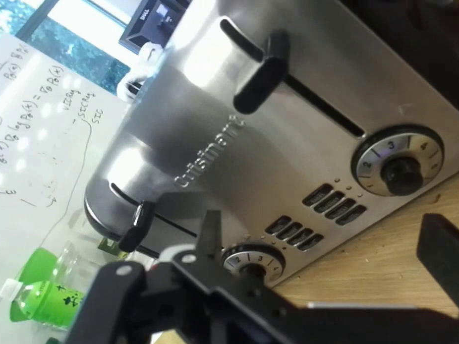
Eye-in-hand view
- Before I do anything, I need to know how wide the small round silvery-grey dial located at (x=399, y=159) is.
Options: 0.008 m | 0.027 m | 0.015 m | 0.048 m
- 0.048 m
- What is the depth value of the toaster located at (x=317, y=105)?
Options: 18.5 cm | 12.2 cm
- 18.5 cm
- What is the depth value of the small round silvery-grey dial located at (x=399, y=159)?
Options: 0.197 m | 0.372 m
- 0.197 m
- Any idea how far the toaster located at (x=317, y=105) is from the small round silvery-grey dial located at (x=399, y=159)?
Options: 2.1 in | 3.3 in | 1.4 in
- 2.1 in
